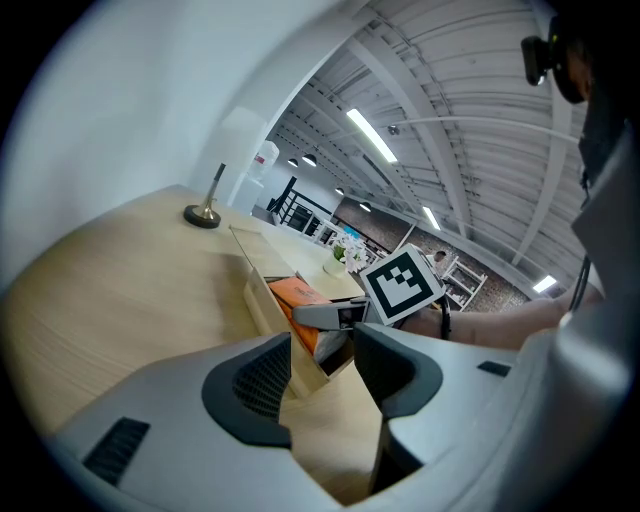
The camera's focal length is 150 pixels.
What's the z-distance of point [225, 170] from the camera? Use millimetres. Digits only. 825
What's the depth of the container near [265, 299] in this frame? Use millimetres. Digits only. 243
what depth is point [413, 303] at
Use millimetres. Digits only. 129
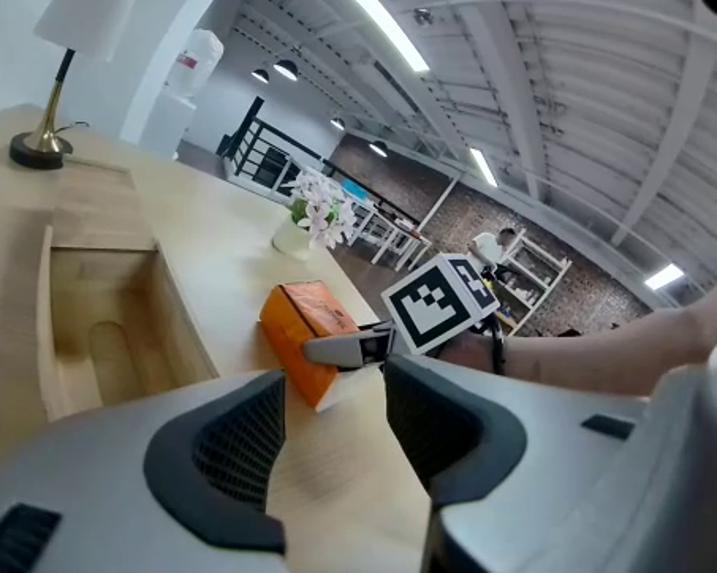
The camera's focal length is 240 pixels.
What's the z-distance of point [401, 246] from the camera? Use millimetres. Digits only. 4474
What's the depth of point [535, 325] in this frame? Use millimetres. Digits only. 3774
what depth is the pack near [309, 334] at
Use millimetres. Digits only. 281
